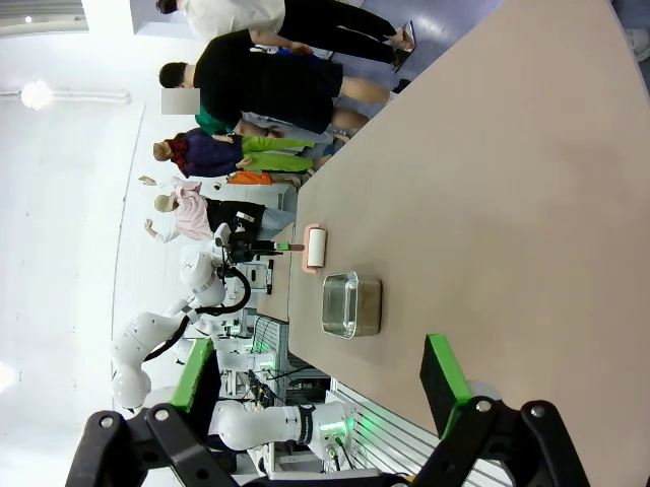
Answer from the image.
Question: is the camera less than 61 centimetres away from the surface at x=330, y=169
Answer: No

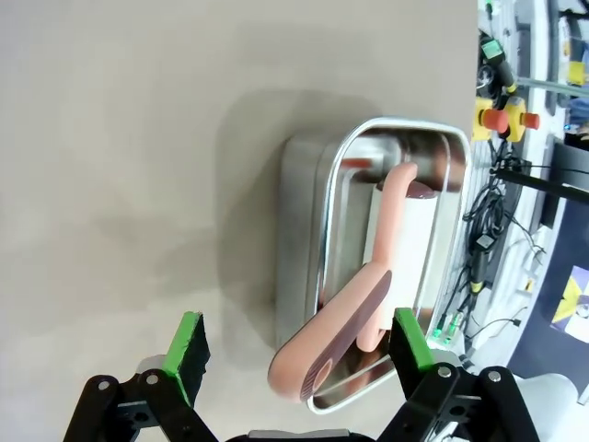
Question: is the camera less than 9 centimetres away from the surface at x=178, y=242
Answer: No

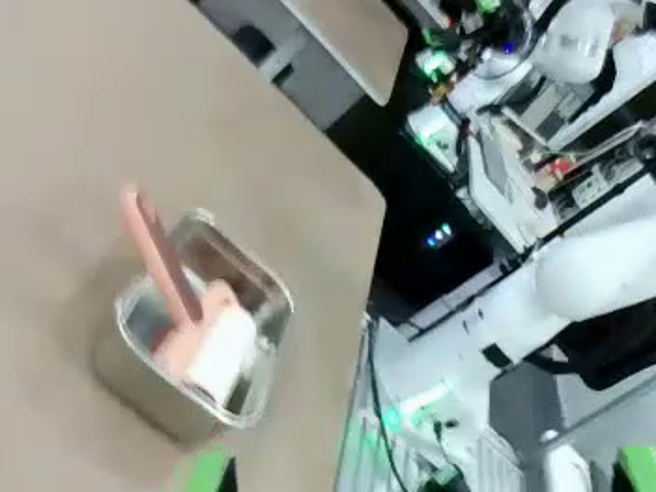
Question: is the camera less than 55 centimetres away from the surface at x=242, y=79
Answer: No

